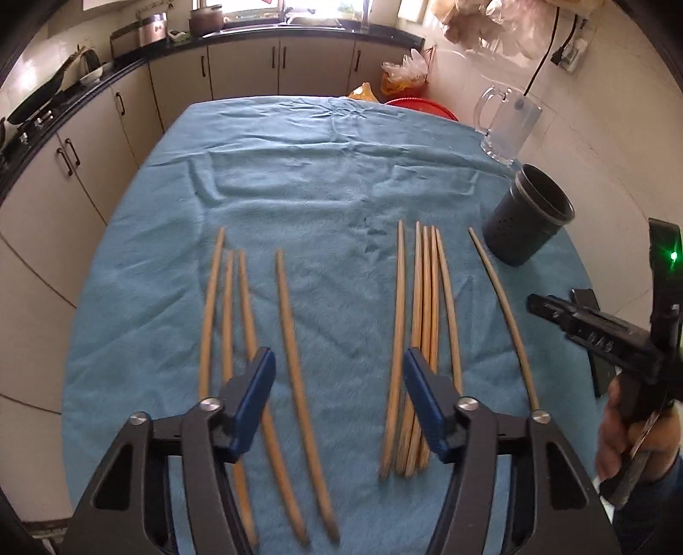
How far does the camera sit from pixel 278,77?
About 1013 mm.
How far from the camera would you say pixel 201,393 is?
About 159 mm.
So how far away from us is pixel 237,251 in this picture?
About 225 mm.
which is deeper pixel 459,450 or pixel 510,271
Pixel 510,271.
From where this photo was taken, how far away is pixel 474,276?
About 252 mm.
What is the depth value of pixel 282,192?
About 269 mm.
Let me check the distance from pixel 201,393 to pixel 278,77.
About 1443 mm.
